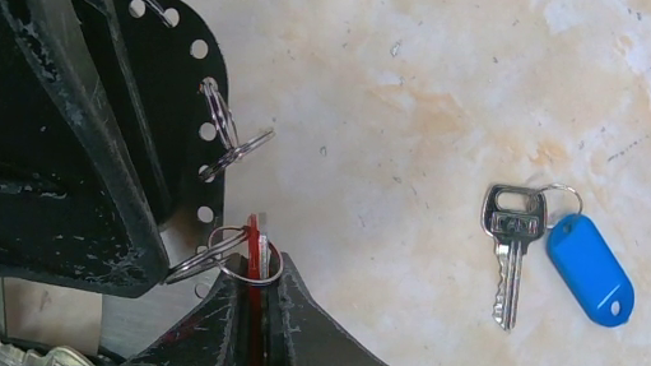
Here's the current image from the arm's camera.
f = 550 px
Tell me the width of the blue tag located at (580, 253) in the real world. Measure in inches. 0.8
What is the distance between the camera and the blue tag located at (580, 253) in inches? 8.0
